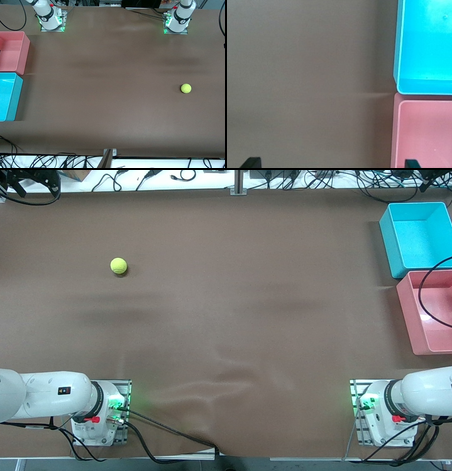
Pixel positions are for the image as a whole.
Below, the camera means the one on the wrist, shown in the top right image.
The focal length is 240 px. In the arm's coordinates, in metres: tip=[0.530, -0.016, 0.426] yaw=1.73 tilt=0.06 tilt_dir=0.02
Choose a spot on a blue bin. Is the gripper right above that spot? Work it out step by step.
Blue bin: pixel (400, 19)
Going straight down, the gripper lands at: (346, 69)
Offset right in the picture ~ 0.114 m
Offset up in the picture ~ 0.114 m
Picture right, in the arm's axes = (cos(yaw), sin(yaw)) = (cos(1.73), sin(1.73)) = (-0.159, 0.987)
Picture up, in the arm's axes = (-sin(yaw), cos(yaw)) = (-0.987, -0.159)
Move = offset right * picture right + offset up * picture up = 0.114 * (-0.159, 0.987) + 0.114 * (-0.987, -0.159) = (-0.131, 0.094) m
Goal = tip + move = (0.530, -0.016) + (-0.131, 0.094) = (0.399, 0.078) m
Distance to move = sqrt((-0.131)**2 + 0.094**2) = 0.161 m
Lined up (within 0.02 m)? 0.161 >= 0.02, so no
